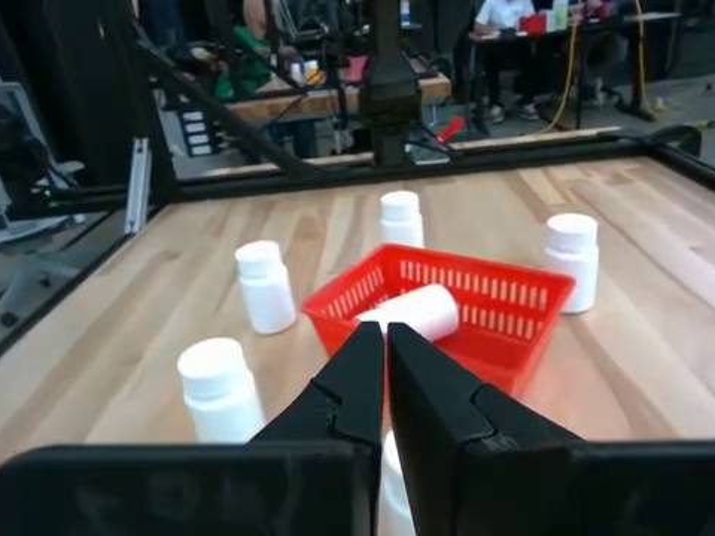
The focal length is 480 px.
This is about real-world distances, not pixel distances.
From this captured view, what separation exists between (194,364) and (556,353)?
24.4 cm

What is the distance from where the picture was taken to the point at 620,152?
709 mm

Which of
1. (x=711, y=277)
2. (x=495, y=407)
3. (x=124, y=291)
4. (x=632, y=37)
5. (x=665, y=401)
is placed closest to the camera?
(x=495, y=407)

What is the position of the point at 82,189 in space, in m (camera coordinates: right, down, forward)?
(-0.474, -0.135, 0.819)

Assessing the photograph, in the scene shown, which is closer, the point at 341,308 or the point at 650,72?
the point at 341,308

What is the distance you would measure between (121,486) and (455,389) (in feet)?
0.167

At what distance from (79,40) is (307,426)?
351.6 centimetres

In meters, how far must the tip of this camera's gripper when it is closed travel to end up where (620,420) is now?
0.238

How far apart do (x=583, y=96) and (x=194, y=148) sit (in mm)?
4070

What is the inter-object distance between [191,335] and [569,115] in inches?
190.93

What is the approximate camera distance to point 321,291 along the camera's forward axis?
1.121 feet

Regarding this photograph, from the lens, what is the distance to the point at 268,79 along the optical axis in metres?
1.940

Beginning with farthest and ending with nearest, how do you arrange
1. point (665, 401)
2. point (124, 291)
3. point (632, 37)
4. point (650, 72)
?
point (650, 72), point (632, 37), point (124, 291), point (665, 401)

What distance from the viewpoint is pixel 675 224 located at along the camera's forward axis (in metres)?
0.500

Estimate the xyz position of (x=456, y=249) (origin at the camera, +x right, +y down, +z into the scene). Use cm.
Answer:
(10.3, -1.9, 50.6)

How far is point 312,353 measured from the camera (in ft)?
1.236

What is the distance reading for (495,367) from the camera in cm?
33.4

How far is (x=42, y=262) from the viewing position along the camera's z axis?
2.425m

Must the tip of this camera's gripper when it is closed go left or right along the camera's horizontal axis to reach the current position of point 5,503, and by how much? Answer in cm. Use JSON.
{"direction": "left", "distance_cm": 3.3}

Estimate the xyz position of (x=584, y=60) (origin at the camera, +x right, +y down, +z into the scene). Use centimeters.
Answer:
(199.9, -182.9, 425.5)

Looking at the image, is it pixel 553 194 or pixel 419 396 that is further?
pixel 553 194

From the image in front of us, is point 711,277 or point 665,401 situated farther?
point 711,277

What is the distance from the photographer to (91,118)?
2.885 meters

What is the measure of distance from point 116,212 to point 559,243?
0.678 m

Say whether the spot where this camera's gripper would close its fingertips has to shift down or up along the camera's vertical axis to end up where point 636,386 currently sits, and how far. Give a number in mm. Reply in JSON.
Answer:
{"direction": "down", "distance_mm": 57}

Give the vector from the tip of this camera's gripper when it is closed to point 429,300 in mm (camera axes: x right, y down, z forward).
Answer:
(43, 5, 241)

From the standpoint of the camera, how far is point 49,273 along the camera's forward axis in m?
2.409
